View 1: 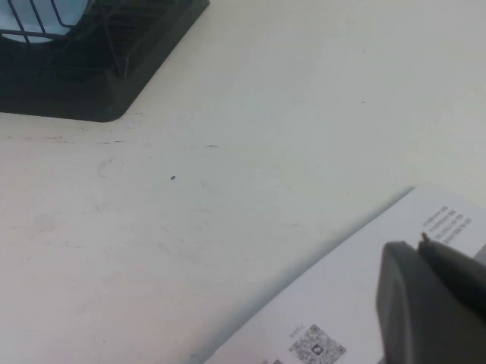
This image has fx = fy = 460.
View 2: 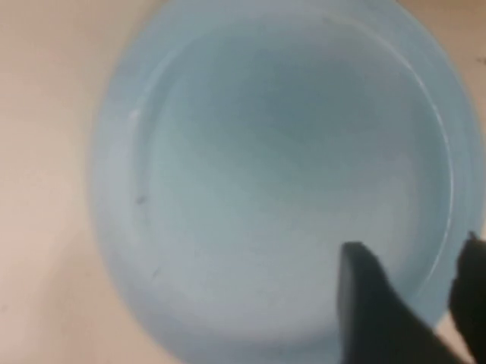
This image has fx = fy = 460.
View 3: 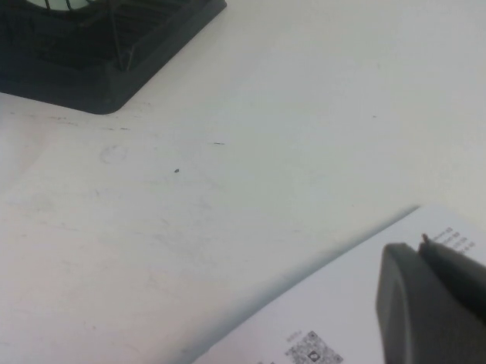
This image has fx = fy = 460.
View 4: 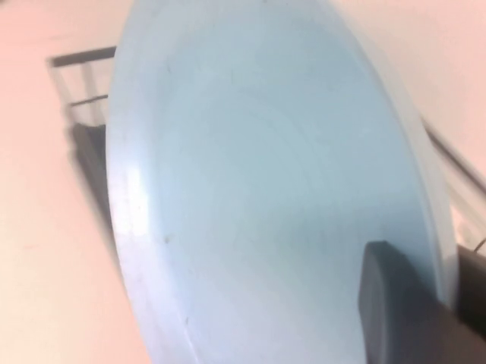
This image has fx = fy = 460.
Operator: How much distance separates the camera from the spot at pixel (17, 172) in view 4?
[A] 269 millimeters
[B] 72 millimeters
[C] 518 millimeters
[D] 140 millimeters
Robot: [C]
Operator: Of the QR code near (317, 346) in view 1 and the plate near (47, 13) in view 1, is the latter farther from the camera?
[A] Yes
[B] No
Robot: [A]
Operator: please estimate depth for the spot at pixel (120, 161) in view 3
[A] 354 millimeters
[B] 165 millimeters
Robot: [A]
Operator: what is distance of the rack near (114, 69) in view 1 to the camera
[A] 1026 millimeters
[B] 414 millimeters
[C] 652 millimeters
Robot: [B]
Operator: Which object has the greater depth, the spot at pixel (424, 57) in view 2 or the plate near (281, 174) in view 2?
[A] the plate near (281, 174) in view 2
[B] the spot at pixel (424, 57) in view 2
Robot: [A]
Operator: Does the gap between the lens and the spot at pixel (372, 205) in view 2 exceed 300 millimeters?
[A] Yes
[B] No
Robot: [B]
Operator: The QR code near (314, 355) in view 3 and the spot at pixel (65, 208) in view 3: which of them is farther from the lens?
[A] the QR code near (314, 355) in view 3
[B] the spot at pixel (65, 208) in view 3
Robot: [B]
